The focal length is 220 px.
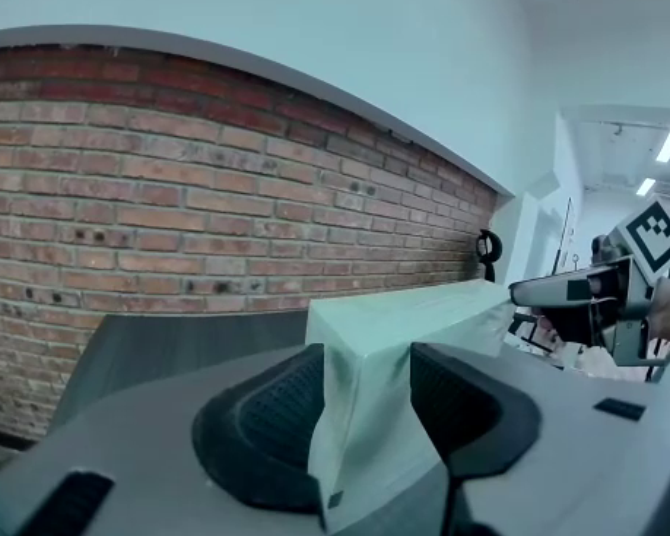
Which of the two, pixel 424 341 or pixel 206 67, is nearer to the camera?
pixel 424 341

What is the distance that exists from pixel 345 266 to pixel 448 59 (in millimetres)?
903

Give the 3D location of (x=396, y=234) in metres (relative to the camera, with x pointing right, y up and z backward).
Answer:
(0.251, 0.136, -0.871)

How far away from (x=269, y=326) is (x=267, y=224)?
0.976ft

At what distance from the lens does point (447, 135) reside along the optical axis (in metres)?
0.654

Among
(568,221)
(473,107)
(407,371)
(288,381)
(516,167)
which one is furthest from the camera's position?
(568,221)

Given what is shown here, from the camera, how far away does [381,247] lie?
2.805 ft

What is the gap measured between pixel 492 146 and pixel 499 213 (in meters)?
0.570

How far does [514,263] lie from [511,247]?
143 millimetres

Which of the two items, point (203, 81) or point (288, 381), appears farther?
point (203, 81)

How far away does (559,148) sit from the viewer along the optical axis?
0.886 meters

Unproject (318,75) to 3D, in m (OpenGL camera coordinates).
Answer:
(-0.055, 0.455, -0.412)

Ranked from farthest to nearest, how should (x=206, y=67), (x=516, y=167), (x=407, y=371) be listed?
(x=516, y=167), (x=206, y=67), (x=407, y=371)

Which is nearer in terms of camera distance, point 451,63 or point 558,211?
point 451,63

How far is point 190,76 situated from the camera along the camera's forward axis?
1.286 feet

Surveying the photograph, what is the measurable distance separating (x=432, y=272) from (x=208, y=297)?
98.8cm

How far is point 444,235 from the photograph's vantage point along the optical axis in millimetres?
1034

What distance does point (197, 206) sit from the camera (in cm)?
52.8

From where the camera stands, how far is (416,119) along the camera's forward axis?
0.575 meters

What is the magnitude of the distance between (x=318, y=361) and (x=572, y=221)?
3.700 meters

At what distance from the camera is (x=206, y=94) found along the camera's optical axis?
430 millimetres

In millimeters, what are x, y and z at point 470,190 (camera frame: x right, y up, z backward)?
(756, 425, -1034)

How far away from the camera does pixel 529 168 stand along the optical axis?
3.268 feet
